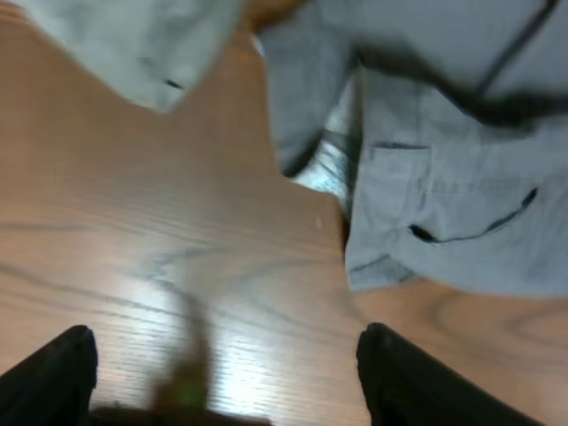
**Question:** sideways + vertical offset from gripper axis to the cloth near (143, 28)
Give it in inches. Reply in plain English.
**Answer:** To face the cloth near (143, 28) head-on, the hand should translate 2.7 inches to the left and 2.2 inches up.

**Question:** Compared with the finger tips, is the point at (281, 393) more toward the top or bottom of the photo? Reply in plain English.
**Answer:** The point at (281, 393) is closer to the bottom edge than the finger tips.

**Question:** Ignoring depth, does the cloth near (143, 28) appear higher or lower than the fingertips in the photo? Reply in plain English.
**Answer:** In the photo, the cloth near (143, 28) appears higher than the fingertips.

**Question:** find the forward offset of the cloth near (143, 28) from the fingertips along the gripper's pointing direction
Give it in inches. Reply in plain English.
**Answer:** Only counting the approach direction, the cloth near (143, 28) is forward of the fingertip plane by 11.3 inches.

